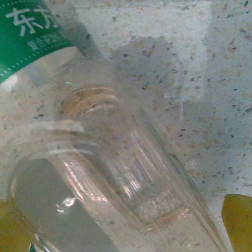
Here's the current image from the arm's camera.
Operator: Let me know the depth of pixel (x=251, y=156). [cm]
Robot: 11.3 cm.
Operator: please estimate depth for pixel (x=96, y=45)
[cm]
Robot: 10.1 cm.
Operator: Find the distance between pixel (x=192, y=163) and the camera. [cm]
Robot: 11.7 cm.
